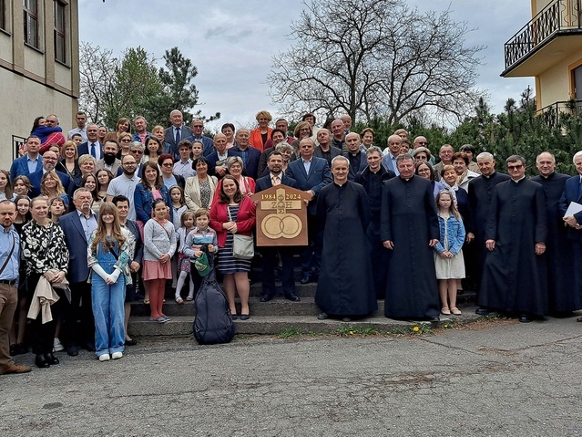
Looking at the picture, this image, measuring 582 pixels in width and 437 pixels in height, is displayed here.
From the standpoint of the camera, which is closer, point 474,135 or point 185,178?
point 185,178

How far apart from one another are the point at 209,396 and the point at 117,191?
3.85 meters

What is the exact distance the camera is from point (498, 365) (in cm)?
579

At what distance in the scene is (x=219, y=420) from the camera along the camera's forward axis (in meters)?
4.43

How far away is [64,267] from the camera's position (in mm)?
6445

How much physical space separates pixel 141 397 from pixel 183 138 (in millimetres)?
6151

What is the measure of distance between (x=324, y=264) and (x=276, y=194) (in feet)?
3.74

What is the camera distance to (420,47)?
28928mm

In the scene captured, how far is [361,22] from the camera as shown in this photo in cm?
2865

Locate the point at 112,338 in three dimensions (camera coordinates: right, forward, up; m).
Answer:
(-2.11, 6.70, -1.42)

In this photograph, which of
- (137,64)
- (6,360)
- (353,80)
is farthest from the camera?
(137,64)

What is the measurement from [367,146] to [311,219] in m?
2.37

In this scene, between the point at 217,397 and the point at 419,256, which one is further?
the point at 419,256

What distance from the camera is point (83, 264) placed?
673 centimetres

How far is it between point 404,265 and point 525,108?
6.32 metres

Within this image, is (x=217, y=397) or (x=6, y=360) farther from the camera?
(x=6, y=360)

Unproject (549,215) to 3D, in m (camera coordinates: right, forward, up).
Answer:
(3.54, 8.00, 0.04)

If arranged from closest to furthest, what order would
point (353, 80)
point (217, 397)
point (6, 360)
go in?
point (217, 397) < point (6, 360) < point (353, 80)

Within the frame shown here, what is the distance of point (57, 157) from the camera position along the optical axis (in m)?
8.50

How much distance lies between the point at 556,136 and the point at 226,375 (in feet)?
25.2

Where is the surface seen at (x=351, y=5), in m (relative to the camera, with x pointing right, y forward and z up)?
(2.94, 28.25, 10.41)

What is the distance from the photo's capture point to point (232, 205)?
7.77 meters

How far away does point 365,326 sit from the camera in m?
7.40
